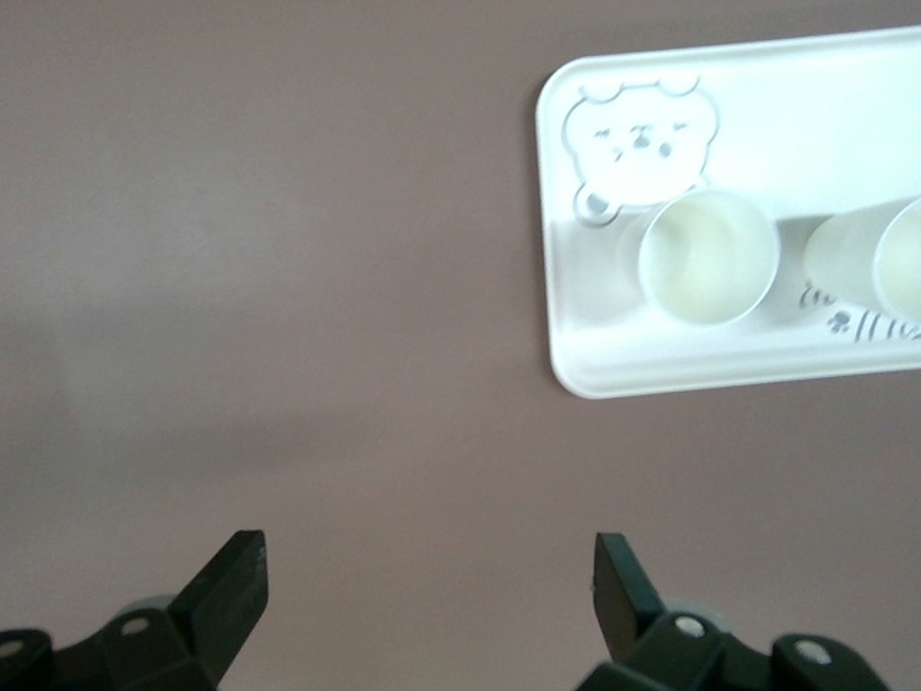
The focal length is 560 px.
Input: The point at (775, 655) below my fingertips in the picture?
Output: Yes.
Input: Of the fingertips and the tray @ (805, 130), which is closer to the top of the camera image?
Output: The tray @ (805, 130) is nearer the top of the camera image than the fingertips.
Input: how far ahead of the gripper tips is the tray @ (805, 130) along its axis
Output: The approach depth from the fingertips to the tray @ (805, 130) is about 219 mm.
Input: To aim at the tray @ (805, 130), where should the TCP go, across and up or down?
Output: To point right at the tray @ (805, 130), I need to shift 234 mm to the right and 190 mm up.
